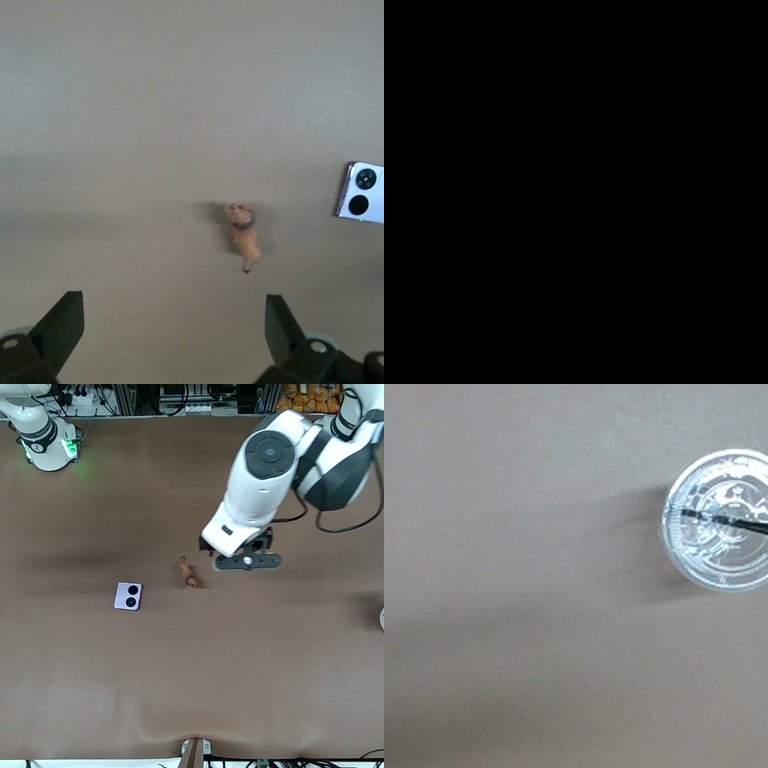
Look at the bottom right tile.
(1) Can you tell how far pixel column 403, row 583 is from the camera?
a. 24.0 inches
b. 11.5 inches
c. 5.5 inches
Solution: a. 24.0 inches
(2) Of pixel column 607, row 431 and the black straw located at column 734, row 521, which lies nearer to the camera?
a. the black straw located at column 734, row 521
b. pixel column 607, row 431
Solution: a. the black straw located at column 734, row 521
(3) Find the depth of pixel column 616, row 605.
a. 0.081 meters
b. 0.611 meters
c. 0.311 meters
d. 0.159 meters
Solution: b. 0.611 meters
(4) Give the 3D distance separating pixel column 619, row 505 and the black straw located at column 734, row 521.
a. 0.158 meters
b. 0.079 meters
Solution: a. 0.158 meters
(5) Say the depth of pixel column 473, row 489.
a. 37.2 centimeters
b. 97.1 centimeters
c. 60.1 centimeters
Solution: c. 60.1 centimeters
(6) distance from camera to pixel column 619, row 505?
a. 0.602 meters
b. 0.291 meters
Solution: a. 0.602 meters
